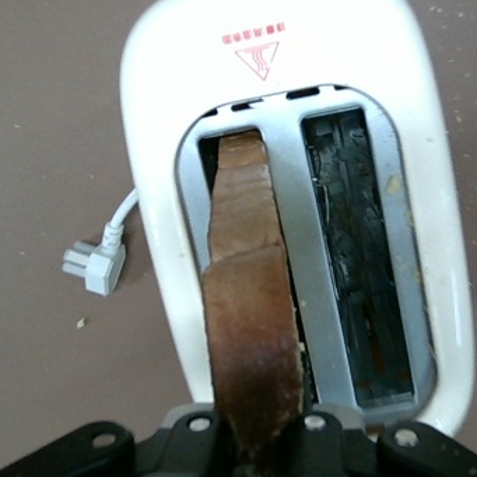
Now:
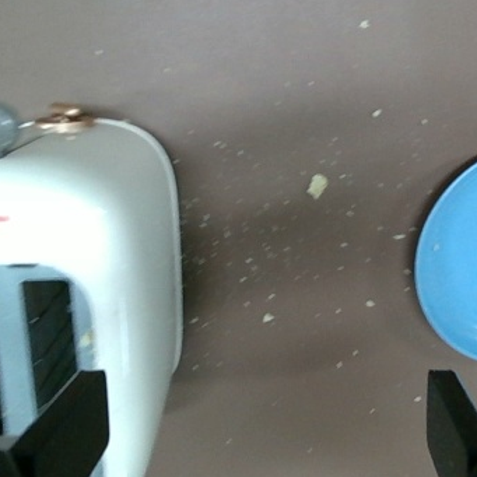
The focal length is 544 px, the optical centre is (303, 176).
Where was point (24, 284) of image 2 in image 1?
[306, 124]
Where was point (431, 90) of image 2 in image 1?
out of view
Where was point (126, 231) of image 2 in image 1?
[420, 34]
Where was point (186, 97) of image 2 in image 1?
out of view
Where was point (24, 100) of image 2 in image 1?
out of view
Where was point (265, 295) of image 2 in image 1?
out of view
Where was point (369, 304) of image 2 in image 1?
out of view
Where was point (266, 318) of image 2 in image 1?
out of view
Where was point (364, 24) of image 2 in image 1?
out of view
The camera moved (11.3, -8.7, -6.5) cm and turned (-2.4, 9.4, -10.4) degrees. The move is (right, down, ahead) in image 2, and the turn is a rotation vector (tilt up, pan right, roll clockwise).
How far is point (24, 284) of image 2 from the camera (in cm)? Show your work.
In image 1: (306, 124)
Lens distortion: small
Without the rotation = (306, 124) rotated by (2.4, -9.4, 10.4) degrees = (228, 94)
Disparity in x = 228 − 24 = 204 px
Pixels from centre = 228 − 303 = -75 px
Depth = (focal length × move right − pixels from centre × move ahead) / disparity = (544 × 11.3 − (-75) × (-6.5)) / 204 = (6147.2 − 487.5) / 204 = 5659.7 / 204 = 27.7 cm
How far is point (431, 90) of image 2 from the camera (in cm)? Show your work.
In image 1: out of view, so can't triangulate
Depth ≈ 43.6 cm
